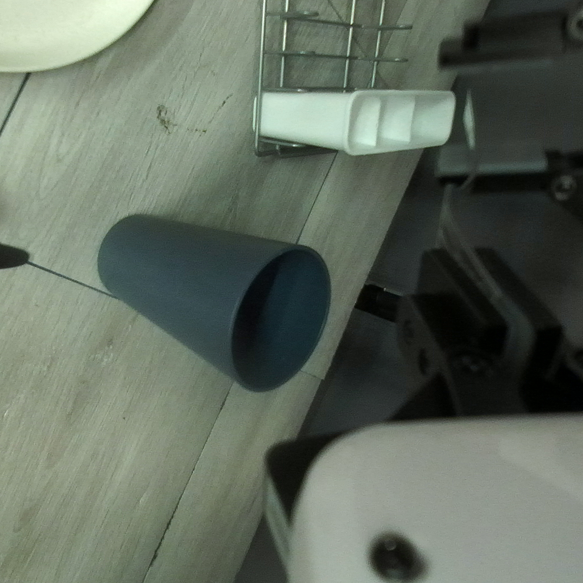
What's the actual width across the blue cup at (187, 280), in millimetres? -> Close to 73 mm.
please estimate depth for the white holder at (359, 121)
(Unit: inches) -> The white holder at (359, 121) sits about 16.1 in away.
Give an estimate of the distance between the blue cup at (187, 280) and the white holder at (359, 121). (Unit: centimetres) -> I get 18.5 cm.
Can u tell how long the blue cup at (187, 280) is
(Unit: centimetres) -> Estimated 15.6 cm.
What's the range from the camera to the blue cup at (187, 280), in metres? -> It's about 0.322 m away.
